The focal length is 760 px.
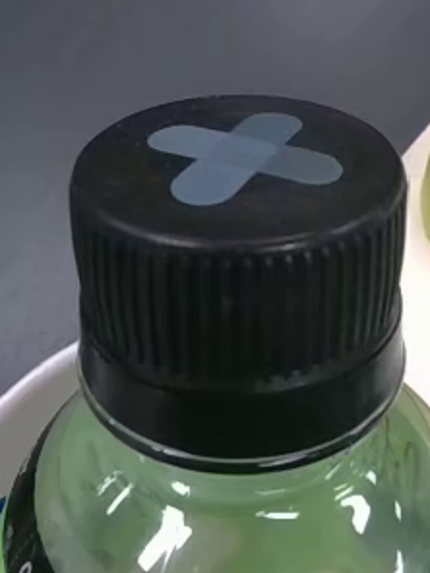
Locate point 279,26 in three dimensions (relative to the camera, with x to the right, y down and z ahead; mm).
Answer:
(123, -493, 1408)

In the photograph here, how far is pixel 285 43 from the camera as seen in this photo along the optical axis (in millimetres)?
1400

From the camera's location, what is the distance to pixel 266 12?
141.4 centimetres

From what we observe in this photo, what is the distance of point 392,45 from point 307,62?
16.6 cm

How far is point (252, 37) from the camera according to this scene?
1.404m

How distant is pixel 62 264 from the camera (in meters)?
1.326

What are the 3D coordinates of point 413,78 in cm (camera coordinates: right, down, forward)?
(36.9, -38.8, 137.9)

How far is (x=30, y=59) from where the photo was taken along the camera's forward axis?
1.412m

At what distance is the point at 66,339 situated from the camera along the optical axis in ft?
4.254

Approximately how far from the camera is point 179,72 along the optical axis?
139.5 cm

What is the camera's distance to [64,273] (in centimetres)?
132.2

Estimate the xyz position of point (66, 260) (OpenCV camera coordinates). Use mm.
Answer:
(-254, -47, 1327)

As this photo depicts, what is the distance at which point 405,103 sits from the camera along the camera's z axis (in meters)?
1.369
